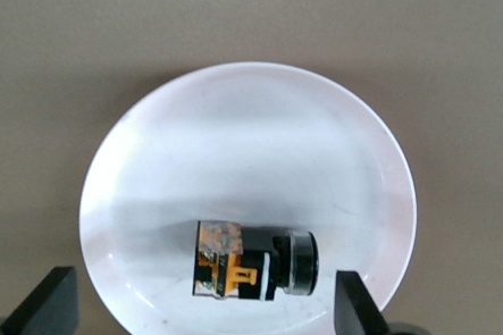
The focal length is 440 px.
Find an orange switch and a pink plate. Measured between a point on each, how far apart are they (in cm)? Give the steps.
Orange switch: pixel (253, 264), depth ≈ 22.8 cm
Pink plate: pixel (248, 90), depth ≈ 24.0 cm
Gap in the image plane ≈ 9.1 cm
Depth gap = 24.0 − 22.8 = 1.2 cm
Total distance = √(gap in the image plane² + depth gap²) = √(9.1² + 1.2²) = 9.2 cm
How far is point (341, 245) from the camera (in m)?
0.265
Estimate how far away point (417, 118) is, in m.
0.252
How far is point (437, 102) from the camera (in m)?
0.251
